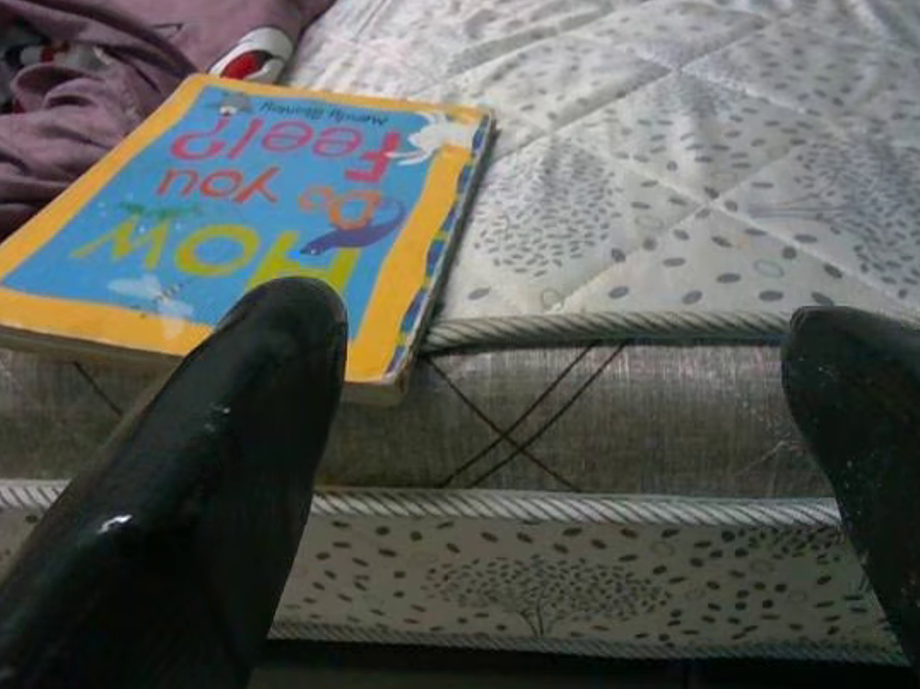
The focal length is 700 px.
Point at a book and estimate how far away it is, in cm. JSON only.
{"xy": [247, 185], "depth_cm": 29.9}
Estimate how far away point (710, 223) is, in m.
0.284
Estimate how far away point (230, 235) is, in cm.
27.4
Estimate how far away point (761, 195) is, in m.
0.296
